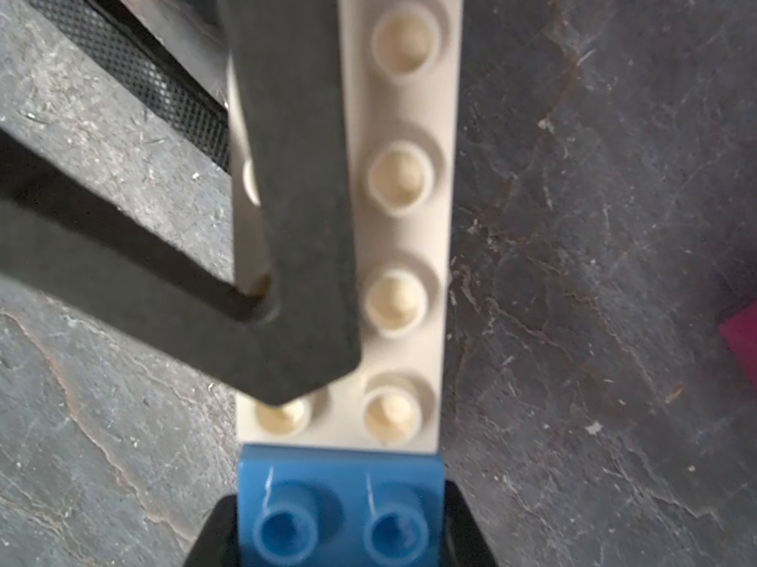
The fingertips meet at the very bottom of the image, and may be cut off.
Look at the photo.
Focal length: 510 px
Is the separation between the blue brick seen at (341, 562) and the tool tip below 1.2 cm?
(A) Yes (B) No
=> B
